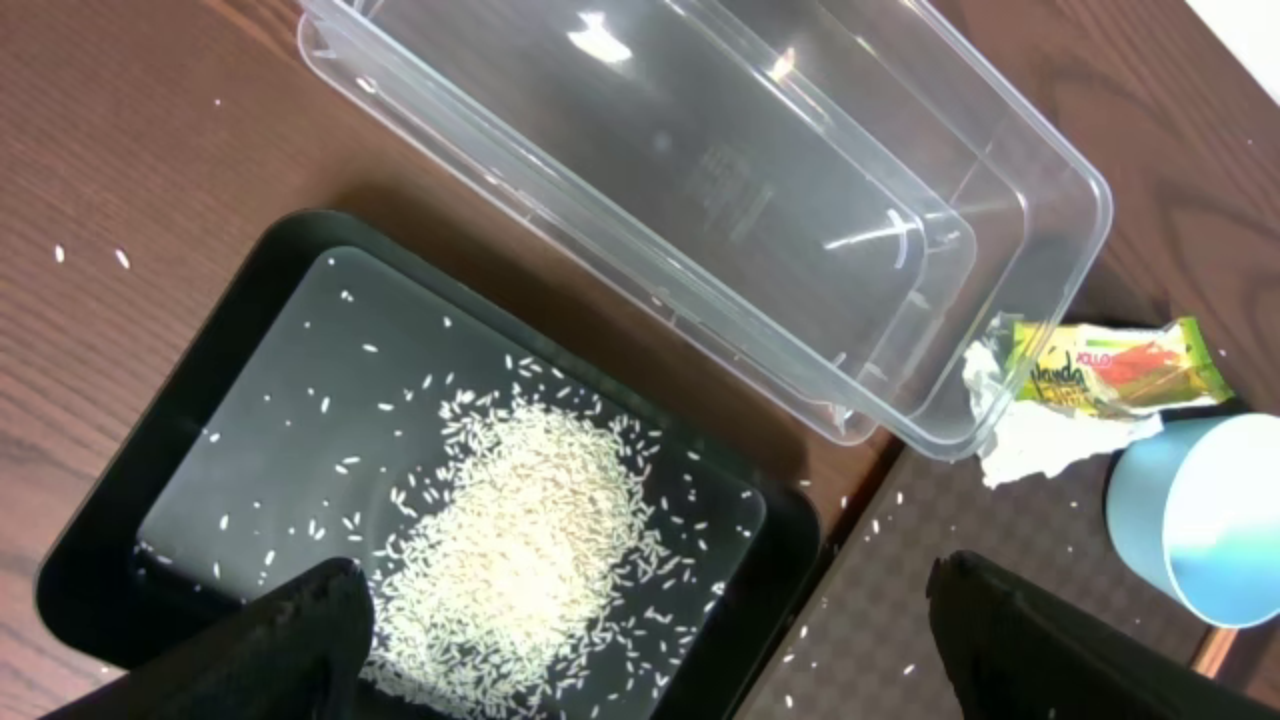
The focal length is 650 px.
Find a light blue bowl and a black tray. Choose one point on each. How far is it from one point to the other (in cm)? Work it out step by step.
Light blue bowl: at (1215, 563), depth ~ 38.5 cm
Black tray: at (127, 603), depth ~ 26.2 cm
Offset across the image ~ 55.4 cm
Depth offset = 38.5 - 26.2 = 12.3 cm
Straight-line distance = sqrt(offset across the image**2 + depth offset**2) = sqrt(55.4**2 + 12.3**2) = 56.7 cm
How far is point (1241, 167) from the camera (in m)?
0.407
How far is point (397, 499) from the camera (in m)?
0.291
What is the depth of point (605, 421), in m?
0.312
